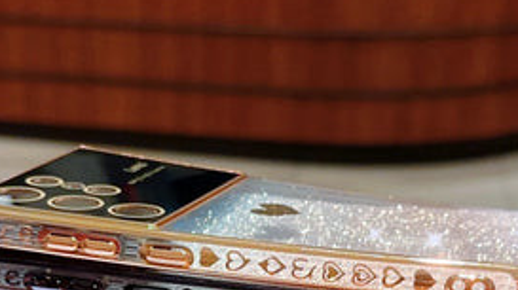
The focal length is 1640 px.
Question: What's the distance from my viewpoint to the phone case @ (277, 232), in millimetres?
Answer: Its depth is about 420 millimetres.

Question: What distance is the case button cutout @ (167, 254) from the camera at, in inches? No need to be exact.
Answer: It's about 16 inches away.

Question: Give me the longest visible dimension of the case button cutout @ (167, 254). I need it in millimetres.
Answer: 13 millimetres or so.

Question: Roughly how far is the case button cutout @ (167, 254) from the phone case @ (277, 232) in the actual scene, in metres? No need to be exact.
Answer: ~0.03 metres

